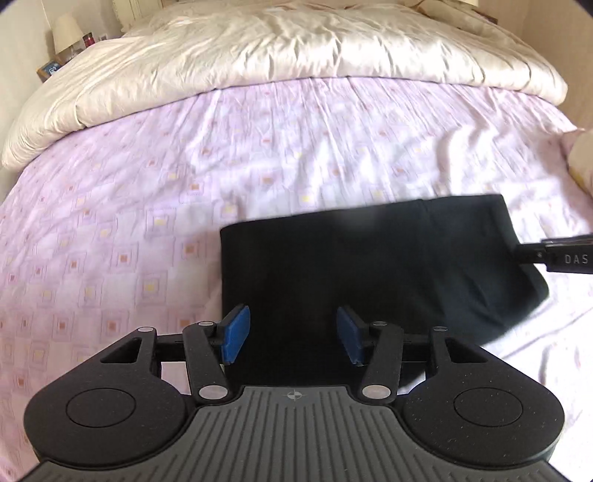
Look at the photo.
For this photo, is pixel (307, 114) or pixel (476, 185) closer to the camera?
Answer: pixel (476, 185)
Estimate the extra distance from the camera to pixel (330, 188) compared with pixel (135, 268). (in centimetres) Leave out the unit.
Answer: 4.4
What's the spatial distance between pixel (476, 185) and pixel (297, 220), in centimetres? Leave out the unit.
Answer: 25.6
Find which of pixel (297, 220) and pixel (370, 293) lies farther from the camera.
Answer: pixel (297, 220)
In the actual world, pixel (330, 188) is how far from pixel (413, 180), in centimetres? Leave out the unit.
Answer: 11.0
